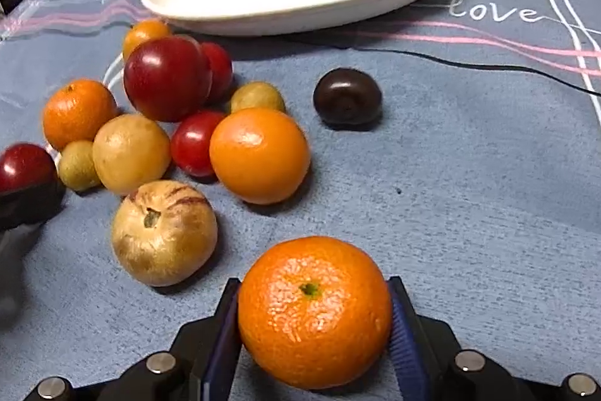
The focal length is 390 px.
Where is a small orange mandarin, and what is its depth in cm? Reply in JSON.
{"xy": [315, 312], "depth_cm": 9.3}
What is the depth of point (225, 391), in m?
0.08
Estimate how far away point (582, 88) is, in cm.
17.0
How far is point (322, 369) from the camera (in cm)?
9.1
